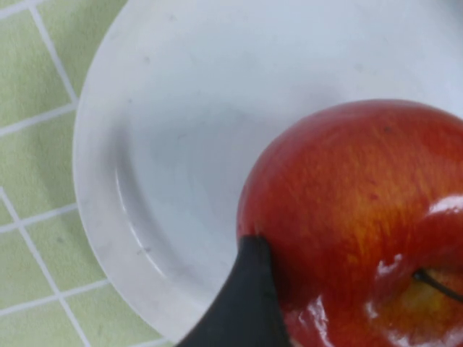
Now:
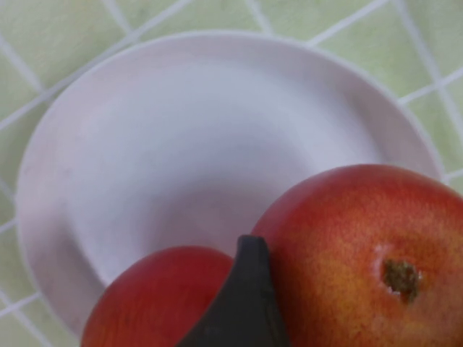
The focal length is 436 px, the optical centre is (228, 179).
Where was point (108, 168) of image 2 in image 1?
[195, 67]
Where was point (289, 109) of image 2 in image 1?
[426, 36]
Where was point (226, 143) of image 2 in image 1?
[342, 63]
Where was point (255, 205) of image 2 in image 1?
hidden
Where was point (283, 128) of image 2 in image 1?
[413, 57]
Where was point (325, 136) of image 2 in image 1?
[454, 77]
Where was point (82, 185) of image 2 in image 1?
[158, 80]
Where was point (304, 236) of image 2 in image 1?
moved
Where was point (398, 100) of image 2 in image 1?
out of view
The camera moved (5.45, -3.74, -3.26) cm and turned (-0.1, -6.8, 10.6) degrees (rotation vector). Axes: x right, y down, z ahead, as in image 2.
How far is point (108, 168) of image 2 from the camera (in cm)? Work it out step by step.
In image 1: (195, 67)
Lens distortion: small
Without the rotation = (195, 67) rotated by (0.1, 6.8, -10.6) degrees = (226, 70)
Disparity in x = 226 − 108 = 118 px
Pixels from centre = 226 − 228 = -2 px
Depth = (focal length × move right − pixels from centre × move ahead) ÷ disparity = (436 × 5.45 − (-2) × (-3.26)) ÷ 118 = (2376.2 − 6.52) ÷ 118 = 2369.68 ÷ 118 = 20.1 cm
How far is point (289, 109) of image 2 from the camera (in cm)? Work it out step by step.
In image 1: (426, 36)
Lens distortion: small
Without the rotation = (426, 36) rotated by (0.1, 6.8, -10.6) degrees = (460, -15)
Disparity in x = 460 − 289 = 171 px
Pixels from centre = 460 − 228 = 232 px
Depth = (focal length × move right − pixels from centre × move ahead) ÷ disparity = (436 × 5.45 − 232 × (-3.26)) ÷ 171 = (2376.2 − (-756.32)) ÷ 171 = 3132.52 ÷ 171 = 18.3 cm
